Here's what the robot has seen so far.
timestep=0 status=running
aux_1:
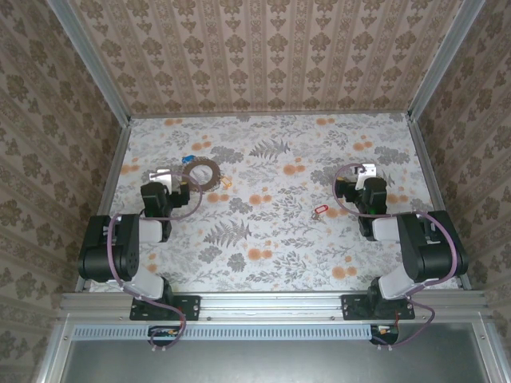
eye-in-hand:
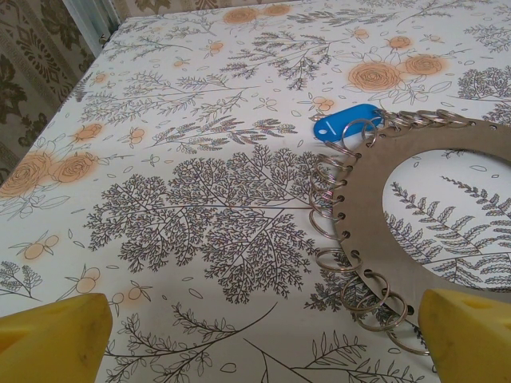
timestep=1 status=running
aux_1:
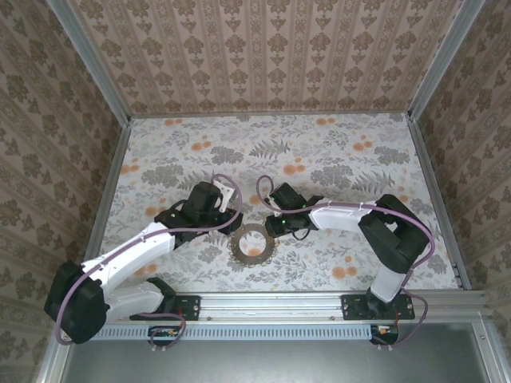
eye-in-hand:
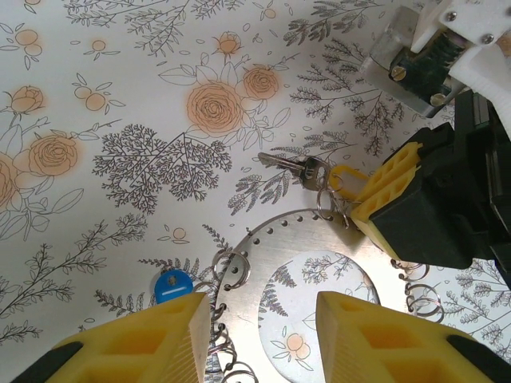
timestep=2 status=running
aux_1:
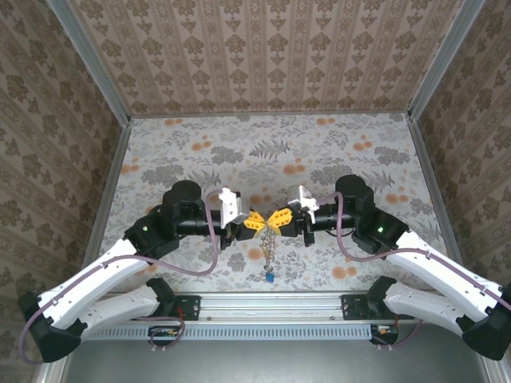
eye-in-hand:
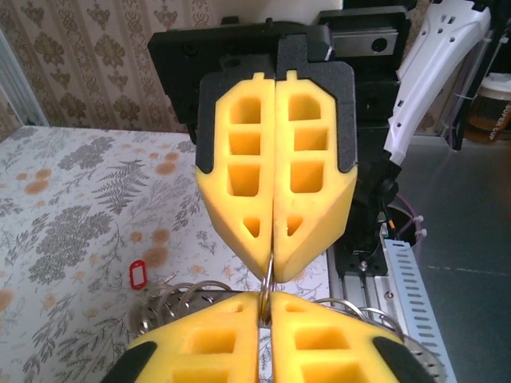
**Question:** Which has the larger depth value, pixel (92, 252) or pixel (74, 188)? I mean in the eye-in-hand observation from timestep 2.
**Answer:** pixel (74, 188)

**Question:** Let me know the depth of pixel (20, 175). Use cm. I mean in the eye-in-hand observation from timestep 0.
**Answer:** 23.2

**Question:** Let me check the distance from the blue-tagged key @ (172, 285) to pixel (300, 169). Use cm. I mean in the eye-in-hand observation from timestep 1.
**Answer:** 11.5

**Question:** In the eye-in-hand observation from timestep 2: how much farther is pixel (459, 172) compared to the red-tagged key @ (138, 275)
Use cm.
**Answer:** 18.1

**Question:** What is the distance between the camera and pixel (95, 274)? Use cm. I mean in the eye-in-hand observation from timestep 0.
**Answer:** 17.3

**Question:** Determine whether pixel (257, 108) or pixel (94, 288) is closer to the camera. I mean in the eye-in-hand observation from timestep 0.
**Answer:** pixel (94, 288)

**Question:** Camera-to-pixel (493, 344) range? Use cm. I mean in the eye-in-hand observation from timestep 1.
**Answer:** 22.7

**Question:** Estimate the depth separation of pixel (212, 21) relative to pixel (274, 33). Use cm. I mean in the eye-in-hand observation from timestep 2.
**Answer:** 50.2

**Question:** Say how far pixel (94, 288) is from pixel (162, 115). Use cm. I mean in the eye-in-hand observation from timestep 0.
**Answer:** 14.3

